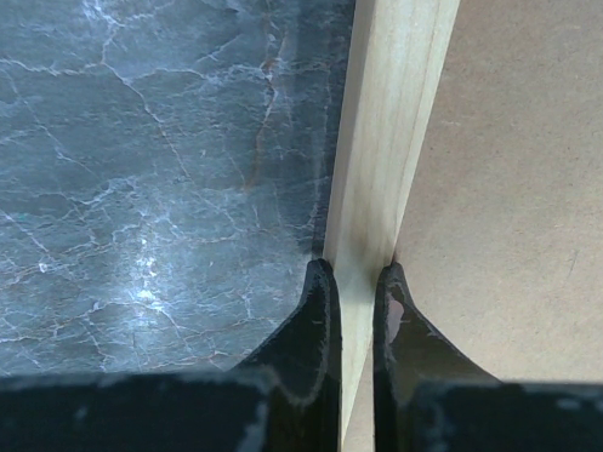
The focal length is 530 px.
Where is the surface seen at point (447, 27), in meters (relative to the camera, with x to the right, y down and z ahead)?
(0.029, -0.039, 0.100)

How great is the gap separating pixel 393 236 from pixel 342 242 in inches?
0.53

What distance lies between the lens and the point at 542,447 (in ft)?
0.10

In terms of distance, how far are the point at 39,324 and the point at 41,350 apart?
0.01 metres

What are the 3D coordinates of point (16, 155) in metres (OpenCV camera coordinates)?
(-0.062, -0.016, 0.122)

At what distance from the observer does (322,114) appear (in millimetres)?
119

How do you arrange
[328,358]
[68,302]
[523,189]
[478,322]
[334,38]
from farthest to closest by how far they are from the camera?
[478,322] → [68,302] → [523,189] → [334,38] → [328,358]

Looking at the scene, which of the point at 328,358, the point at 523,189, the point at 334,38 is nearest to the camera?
the point at 328,358

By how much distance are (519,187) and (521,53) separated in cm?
4.0

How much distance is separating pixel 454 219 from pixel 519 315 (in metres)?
0.06

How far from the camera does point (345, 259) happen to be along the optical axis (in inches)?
5.37

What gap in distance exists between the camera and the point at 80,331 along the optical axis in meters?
0.17

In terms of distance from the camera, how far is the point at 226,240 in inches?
5.76

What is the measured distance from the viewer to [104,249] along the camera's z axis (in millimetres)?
145

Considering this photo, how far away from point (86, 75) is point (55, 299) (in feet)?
0.25

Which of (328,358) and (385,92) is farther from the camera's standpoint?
(385,92)

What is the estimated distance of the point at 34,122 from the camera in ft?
0.38

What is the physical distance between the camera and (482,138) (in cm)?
12.2

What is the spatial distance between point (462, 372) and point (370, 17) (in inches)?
2.58

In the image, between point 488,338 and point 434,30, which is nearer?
point 434,30

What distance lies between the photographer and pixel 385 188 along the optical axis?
124mm

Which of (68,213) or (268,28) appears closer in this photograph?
(268,28)

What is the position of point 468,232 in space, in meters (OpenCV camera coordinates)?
(0.048, 0.002, 0.145)
